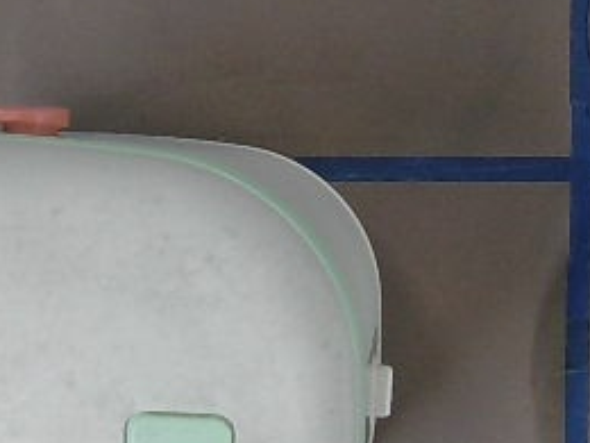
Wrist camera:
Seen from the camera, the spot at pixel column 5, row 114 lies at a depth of 30 centimeters.
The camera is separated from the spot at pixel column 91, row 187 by 27 centimeters.
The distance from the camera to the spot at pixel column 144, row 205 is 26 centimeters.
